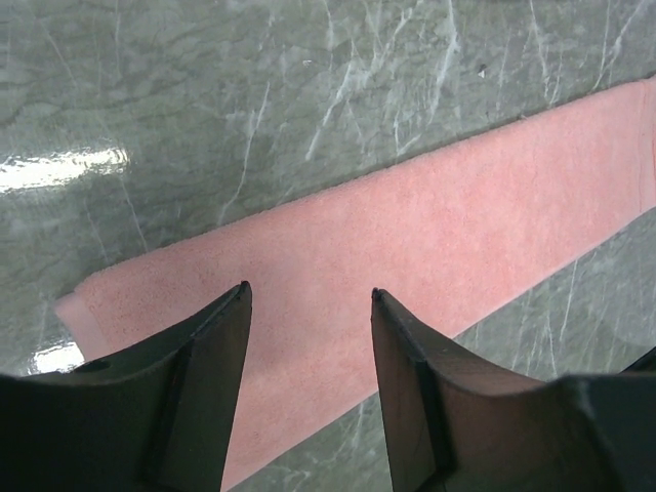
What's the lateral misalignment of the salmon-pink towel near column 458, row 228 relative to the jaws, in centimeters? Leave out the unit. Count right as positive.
12.1
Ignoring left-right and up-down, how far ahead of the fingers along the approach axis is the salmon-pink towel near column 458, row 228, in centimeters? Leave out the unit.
16.1
